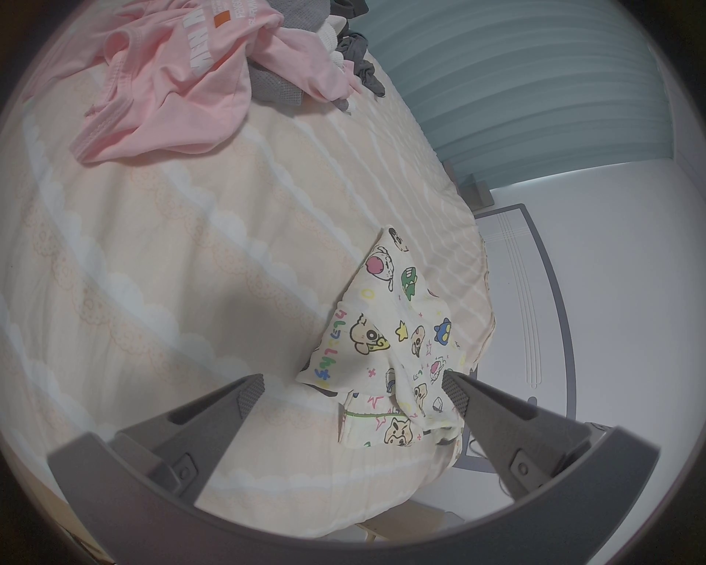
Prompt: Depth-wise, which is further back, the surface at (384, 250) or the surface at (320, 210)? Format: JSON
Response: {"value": "surface at (384, 250)"}

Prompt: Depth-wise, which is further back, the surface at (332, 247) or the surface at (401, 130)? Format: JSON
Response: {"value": "surface at (401, 130)"}

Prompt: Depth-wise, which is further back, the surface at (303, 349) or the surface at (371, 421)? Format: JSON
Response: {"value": "surface at (371, 421)"}

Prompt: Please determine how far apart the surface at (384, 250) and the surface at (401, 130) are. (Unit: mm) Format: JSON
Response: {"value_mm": 539}

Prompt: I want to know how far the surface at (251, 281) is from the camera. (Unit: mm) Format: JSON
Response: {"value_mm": 125}

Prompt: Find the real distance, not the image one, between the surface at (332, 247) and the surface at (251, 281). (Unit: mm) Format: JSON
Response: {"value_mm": 90}

